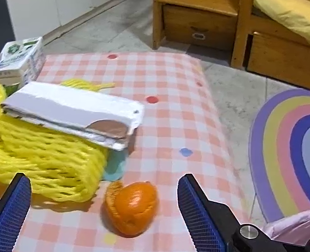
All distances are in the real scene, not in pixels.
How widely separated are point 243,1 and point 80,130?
3.648ft

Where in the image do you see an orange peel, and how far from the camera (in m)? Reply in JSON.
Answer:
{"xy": [132, 208], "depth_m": 0.183}

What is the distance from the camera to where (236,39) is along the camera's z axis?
1173 millimetres

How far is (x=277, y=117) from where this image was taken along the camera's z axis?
986 millimetres

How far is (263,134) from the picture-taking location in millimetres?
909

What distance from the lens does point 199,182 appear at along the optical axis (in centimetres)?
23.0

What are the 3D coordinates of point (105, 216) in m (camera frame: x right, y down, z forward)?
(-0.037, 0.072, 0.197)

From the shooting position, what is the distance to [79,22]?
165.0 cm

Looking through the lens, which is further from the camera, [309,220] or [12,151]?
[309,220]

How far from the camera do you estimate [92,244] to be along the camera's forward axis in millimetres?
178

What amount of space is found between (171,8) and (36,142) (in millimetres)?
1271

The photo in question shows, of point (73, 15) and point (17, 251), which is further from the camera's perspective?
point (73, 15)

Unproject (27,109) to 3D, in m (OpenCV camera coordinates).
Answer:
(-0.112, -0.014, 0.213)

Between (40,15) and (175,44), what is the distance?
0.785 meters

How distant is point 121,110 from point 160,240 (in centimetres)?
12.1

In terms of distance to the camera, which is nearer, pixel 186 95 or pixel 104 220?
pixel 104 220

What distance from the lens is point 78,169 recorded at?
7.55 inches

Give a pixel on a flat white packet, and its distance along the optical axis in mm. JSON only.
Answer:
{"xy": [70, 111], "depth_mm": 225}

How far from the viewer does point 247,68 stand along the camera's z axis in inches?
48.50
